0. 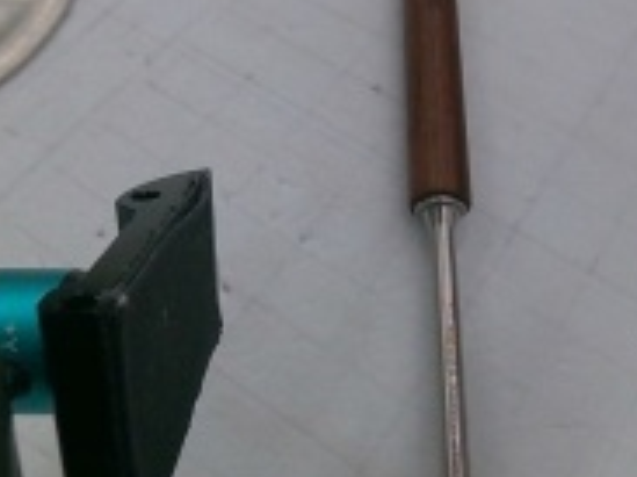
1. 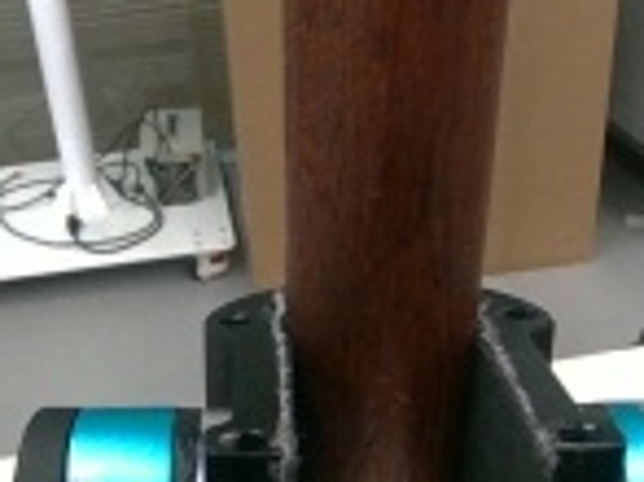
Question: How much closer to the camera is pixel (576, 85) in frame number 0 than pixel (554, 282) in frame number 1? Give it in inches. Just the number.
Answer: 71.5

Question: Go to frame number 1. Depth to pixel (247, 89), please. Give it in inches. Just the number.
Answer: 77.6

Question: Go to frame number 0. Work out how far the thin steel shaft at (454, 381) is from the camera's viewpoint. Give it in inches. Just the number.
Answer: 7.3

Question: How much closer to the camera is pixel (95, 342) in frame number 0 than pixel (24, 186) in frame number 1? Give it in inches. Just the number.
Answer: 98.5

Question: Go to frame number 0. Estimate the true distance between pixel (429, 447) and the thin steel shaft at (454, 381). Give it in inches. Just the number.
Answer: 0.7

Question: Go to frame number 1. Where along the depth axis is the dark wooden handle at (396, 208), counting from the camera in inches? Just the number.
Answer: 3.3

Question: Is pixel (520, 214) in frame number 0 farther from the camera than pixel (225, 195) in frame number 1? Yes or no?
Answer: no

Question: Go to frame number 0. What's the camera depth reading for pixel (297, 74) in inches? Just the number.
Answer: 9.4

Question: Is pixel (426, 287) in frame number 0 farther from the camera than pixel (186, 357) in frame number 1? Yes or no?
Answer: no

